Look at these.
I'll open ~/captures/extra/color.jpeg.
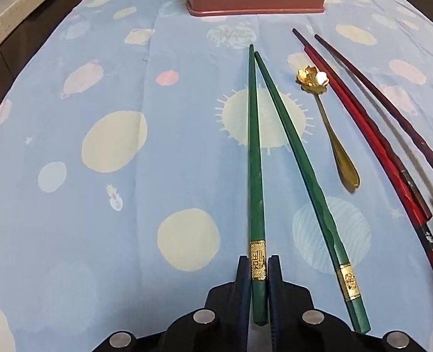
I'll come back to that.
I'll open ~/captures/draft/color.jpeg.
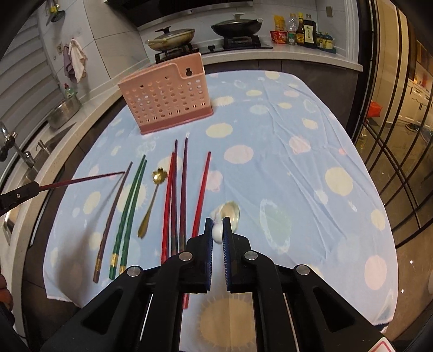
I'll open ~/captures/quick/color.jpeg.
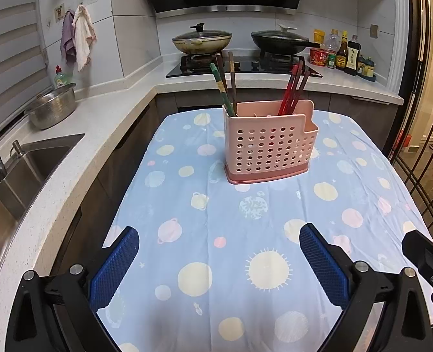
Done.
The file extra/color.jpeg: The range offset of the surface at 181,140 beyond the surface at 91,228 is 3cm.
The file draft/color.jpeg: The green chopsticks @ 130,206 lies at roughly 25cm from the camera.
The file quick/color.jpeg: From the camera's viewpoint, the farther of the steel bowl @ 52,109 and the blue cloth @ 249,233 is the steel bowl.
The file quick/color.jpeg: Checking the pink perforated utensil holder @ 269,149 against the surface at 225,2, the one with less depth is the pink perforated utensil holder @ 269,149.
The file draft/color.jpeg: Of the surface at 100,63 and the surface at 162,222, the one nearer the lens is the surface at 162,222.
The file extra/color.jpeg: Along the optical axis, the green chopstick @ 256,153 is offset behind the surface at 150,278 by 4cm.
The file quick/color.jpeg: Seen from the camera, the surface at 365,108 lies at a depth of 77cm.
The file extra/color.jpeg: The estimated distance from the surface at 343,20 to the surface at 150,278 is 37cm.
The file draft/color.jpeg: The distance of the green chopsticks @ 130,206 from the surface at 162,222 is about 7cm.
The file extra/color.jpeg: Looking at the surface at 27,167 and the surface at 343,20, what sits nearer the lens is the surface at 27,167.
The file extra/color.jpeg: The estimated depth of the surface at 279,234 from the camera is 14cm.
